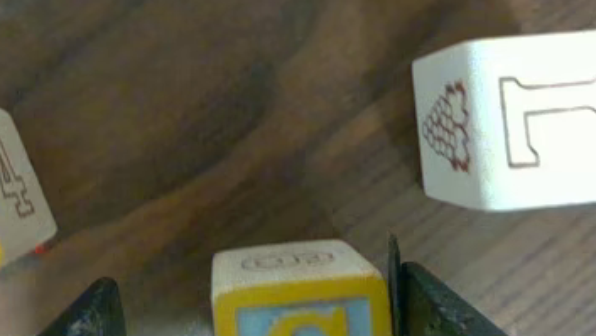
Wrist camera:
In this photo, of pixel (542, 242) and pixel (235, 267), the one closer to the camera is pixel (235, 267).
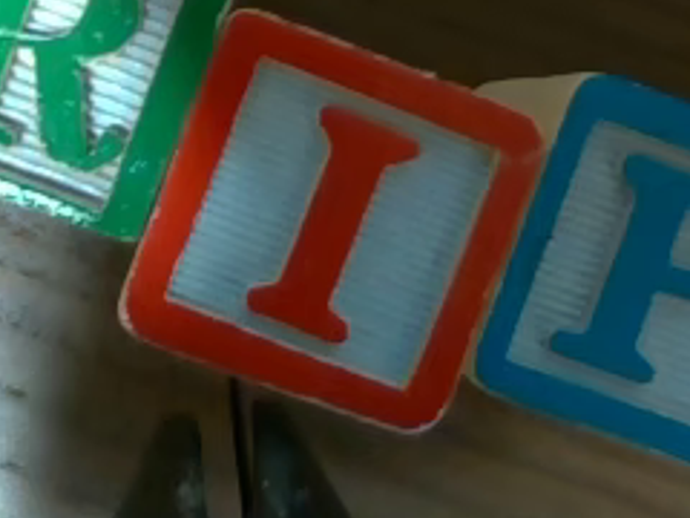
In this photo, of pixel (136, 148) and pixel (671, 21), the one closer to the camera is pixel (136, 148).
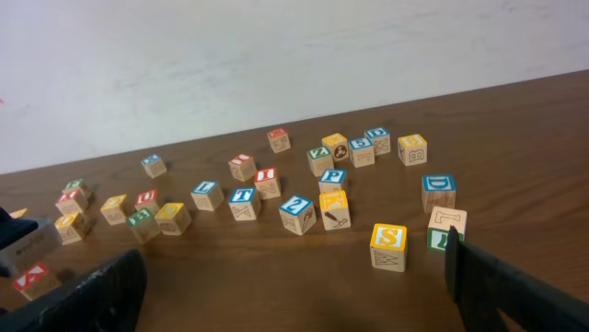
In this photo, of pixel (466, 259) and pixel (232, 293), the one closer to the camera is pixel (466, 259).
